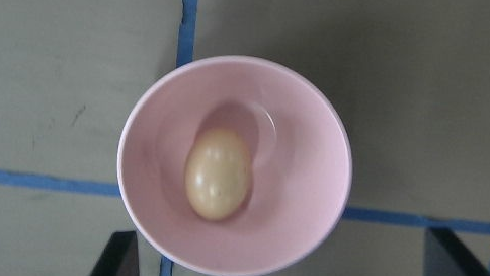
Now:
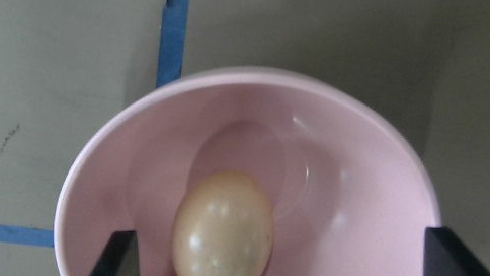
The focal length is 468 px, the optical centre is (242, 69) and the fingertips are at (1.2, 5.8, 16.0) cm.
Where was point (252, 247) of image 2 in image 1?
[236, 181]
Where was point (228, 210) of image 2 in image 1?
[220, 155]
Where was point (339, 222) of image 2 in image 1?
[296, 167]
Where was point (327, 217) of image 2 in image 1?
[288, 164]
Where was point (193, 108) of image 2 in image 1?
[199, 86]
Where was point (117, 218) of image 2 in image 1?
[151, 165]
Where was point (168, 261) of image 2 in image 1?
[182, 197]
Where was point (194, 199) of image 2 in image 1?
[198, 149]
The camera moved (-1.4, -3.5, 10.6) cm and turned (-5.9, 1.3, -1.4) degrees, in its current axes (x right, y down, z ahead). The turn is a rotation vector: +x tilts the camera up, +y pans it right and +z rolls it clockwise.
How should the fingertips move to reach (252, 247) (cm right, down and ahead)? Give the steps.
Match in image 1: (236, 181)
Lens distortion: small
Without the rotation = (236, 181) rotated by (5.9, -1.3, 1.4) degrees = (223, 131)
Disparity in y = 131 − 247 = -116 px
Pixels from centre = 131 − 69 = 62 px
Depth = (focal length × move down − pixels from centre × move ahead) / disparity = (468 × (-3.5) − 62 × 10.6) / (-116) = (-1638 − 657.2) / (-116) = -2295.2 / (-116) = 19.8 cm
Right of the camera = (x − centre x) × depth / focal length = (252 − 242) × 19.8 / 468 = 0.4 cm
Down from the camera = (y − centre y) × depth / focal length = (247 − 69) × 19.8 / 468 = 7.5 cm
From the fingertips = (right, down, depth) − fingertips = (0.4, 7.5, 19.8) − (1.2, 5.8, 16.0) = (-0.8, 1.7, 3.8) cm
Is that point where the fingertips would close? no
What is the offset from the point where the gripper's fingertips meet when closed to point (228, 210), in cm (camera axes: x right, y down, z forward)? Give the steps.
Match in image 1: (220, 155)
Lens distortion: small
Without the rotation = (220, 155) rotated by (5.9, -1.3, 1.4) degrees = (208, 105)
Disparity in y = 105 − 210 = -105 px
Pixels from centre = 105 − 69 = 36 px
Depth = (focal length × move down − pixels from centre × move ahead) / disparity = (468 × (-3.5) − 36 × 10.6) / (-105) = (-1638 − 381.6) / (-105) = -2019.6 / (-105) = 19.2 cm
Right of the camera = (x − centre x) × depth / focal length = (228 − 242) × 19.2 / 468 = -0.6 cm
Down from the camera = (y − centre y) × depth / focal length = (210 − 69) × 19.2 / 468 = 5.8 cm
From the fingertips = (right, down, depth) − fingertips = (-0.6, 5.8, 19.2) − (1.2, 5.8, 16.0) = (-1.8, 0.0, 3.2) cm
Is that point where the fingertips would close? no
